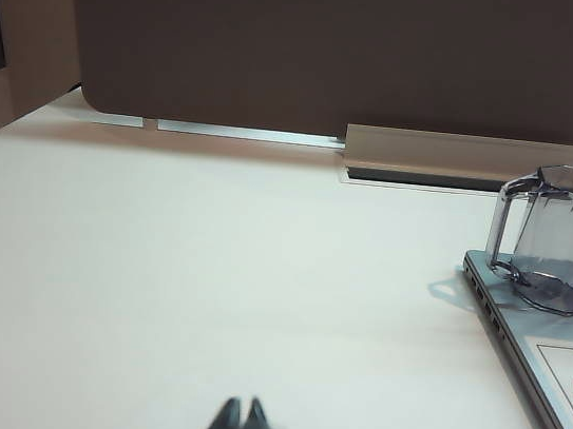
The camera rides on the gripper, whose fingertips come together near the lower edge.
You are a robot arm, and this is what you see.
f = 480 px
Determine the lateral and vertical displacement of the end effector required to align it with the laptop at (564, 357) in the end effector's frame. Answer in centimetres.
It's 20.2 centimetres right and 17.0 centimetres down.
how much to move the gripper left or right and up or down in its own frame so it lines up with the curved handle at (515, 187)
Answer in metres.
Go 0.181 metres right and 0.076 metres down.
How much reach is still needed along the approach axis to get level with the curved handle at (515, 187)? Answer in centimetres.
Close to 27.7 centimetres.
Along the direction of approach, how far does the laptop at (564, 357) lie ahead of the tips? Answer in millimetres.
Still 191 millimetres.
